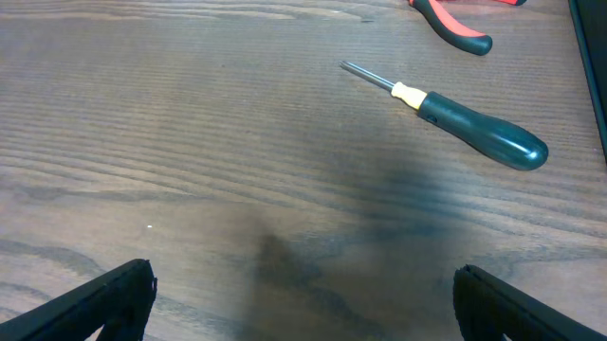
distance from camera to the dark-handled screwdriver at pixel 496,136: 18.0 cm.
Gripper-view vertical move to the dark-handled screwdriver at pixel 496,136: Up.
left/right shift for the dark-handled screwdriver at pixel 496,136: 11.3 cm to the right.
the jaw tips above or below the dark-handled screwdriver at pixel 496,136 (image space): Below.
